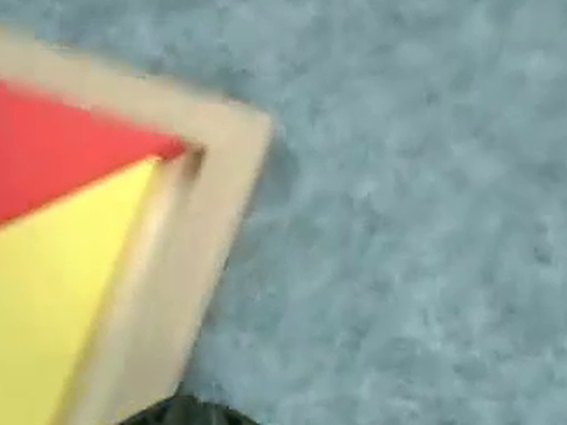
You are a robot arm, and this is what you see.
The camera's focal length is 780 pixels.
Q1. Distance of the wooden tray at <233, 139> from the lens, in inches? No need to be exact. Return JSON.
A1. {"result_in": 6}

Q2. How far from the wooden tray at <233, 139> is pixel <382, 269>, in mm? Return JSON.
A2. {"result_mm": 39}

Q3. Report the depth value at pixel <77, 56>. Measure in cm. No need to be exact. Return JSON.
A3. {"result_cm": 16}

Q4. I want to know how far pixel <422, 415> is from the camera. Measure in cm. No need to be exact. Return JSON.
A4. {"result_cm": 15}

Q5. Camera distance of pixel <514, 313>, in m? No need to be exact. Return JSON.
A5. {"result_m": 0.15}

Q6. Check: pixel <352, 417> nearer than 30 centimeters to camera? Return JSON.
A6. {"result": true}

